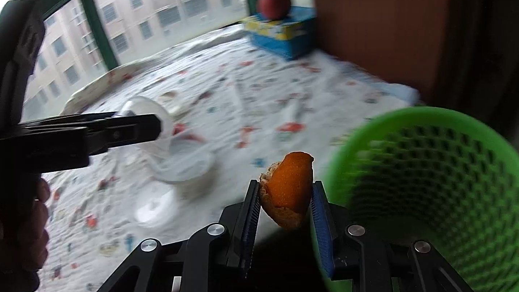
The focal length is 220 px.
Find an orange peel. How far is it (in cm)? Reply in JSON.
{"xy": [288, 188], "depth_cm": 11.5}
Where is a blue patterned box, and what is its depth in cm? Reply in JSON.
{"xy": [284, 32], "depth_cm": 45.1}
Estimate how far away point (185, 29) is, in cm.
72.8
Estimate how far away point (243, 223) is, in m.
0.09
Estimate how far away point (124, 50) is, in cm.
62.2
